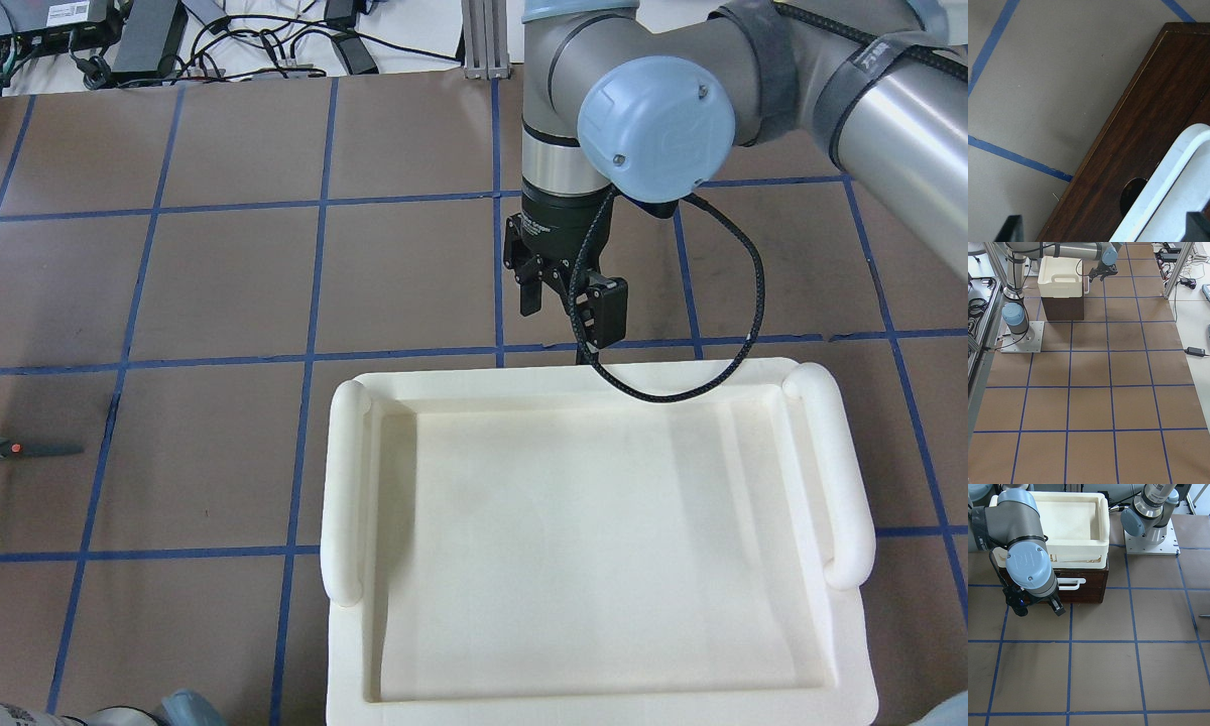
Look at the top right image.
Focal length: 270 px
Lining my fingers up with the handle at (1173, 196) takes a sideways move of 5.5 cm to the right.
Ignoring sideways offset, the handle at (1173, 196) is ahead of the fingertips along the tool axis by 3.7 cm.
